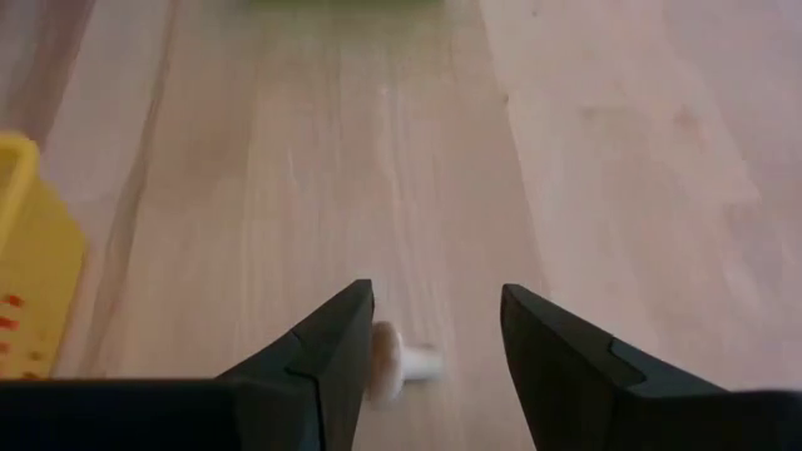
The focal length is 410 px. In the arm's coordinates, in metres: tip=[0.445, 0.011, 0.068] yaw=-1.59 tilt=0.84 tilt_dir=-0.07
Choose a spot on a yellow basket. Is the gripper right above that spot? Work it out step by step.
Yellow basket: at (43, 243)
Spot straight below the gripper: (419, 344)
Error right in the picture ≈ -0.131 m
Error up in the picture ≈ 0.023 m
Picture right, in the arm's axes = (cos(yaw), sin(yaw)) = (cos(-1.59), sin(-1.59)) = (-0.019, -1.000)
Picture up, in the arm's axes = (-sin(yaw), cos(yaw)) = (1.000, -0.019)
Move = error right × picture right + error up × picture up = -0.131 × (-0.019, -1.000) + 0.023 × (1.000, -0.019) = (0.025, 0.131) m
Goal = tip + move = (0.445, 0.011) + (0.025, 0.131) = (0.470, 0.142) m
Length of the move = √(0.025² + 0.131²) = 0.133 m
Lined up (within 0.02 m)? 0.133 ≥ 0.02, so no
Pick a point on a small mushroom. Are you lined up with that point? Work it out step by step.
Small mushroom: at (402, 363)
Spot straight below the gripper: (419, 344)
Error right in the picture ≈ -0.007 m
Error up in the picture ≈ -0.010 m
Picture right, in the arm's axes = (cos(yaw), sin(yaw)) = (cos(-1.59), sin(-1.59)) = (-0.019, -1.000)
Picture up, in the arm's axes = (-sin(yaw), cos(yaw)) = (1.000, -0.019)
Move = error right × picture right + error up × picture up = -0.007 × (-0.019, -1.000) + (-0.010) × (1.000, -0.019) = (-0.010, 0.007) m
Goal = tip + move = (0.445, 0.011) + (-0.010, 0.007) = (0.435, 0.018) m
Length of the move = √((-0.010)² + 0.007²) = 0.012 m
Lined up (within 0.02 m)? 0.012 < 0.02, so yes
